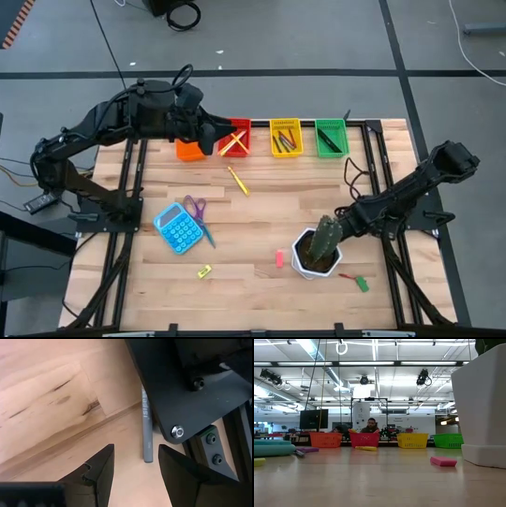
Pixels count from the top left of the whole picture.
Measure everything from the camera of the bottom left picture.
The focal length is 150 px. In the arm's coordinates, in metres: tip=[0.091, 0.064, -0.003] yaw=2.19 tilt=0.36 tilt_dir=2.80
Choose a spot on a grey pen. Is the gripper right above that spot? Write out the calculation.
Grey pen: pixel (146, 432)
Spot straight below the gripper: (132, 444)
Offset right in the image ≈ 0.010 m
Offset up in the image ≈ 0.010 m
Image right, in the arm's axes = (cos(yaw), sin(yaw)) = (cos(2.19), sin(2.19)) = (-0.580, 0.814)
Image up, in the arm's axes = (-sin(yaw), cos(yaw)) = (-0.814, -0.580)
Move = offset right × image right + offset up × image up = 0.010 × (-0.580, 0.814) + 0.010 × (-0.814, -0.580) = (-0.014, 0.002) m
New position = tip + move = (0.091, 0.064) + (-0.014, 0.002) = (0.077, 0.066) m
Distance to move = √((-0.014)² + 0.002²) = 0.014 m
Lined up (within 0.02 m)? 0.014 < 0.02, so yes
